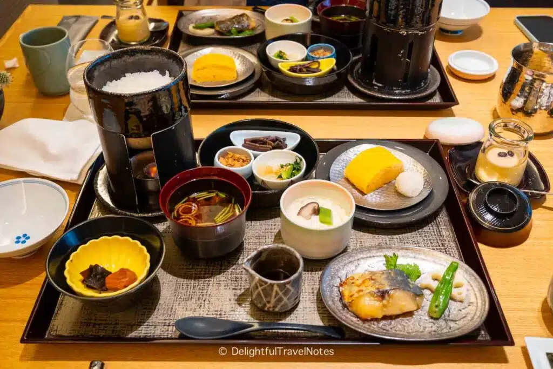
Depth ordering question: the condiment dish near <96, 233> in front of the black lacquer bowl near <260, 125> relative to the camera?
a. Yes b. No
a
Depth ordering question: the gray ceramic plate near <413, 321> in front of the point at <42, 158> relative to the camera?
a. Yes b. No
a
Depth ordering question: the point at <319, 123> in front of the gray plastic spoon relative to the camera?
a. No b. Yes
a
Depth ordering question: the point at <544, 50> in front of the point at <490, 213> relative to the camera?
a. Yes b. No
b
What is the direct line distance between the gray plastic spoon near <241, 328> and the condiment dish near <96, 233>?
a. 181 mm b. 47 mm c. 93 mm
a
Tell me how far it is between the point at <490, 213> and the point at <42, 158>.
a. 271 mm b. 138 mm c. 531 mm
c
